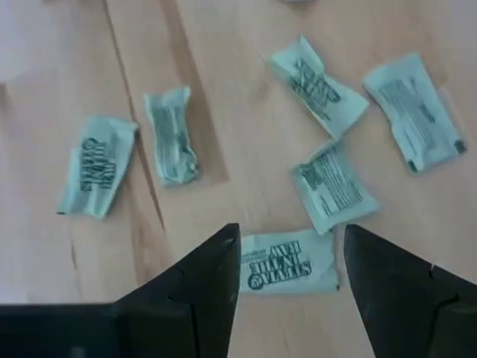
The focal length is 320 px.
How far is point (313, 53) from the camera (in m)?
0.183
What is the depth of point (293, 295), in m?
0.166
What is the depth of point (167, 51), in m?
0.197
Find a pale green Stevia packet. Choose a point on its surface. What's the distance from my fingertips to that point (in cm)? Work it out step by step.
Where the fingertips would meet: pixel (294, 238), depth ≈ 11.0 cm
Pale green Stevia packet: pixel (100, 155), depth ≈ 18.4 cm
Forward = object depth - fingertip depth = 18.4 - 11.0 = 7.4 cm
Right of the fingertips ≈ -10.4 cm
Down from the fingertips ≈ -3.4 cm
Distance = √(forward² + right² + down²) = √(7.4² + (-10.4)² + (-3.4)²) = 13.2 cm
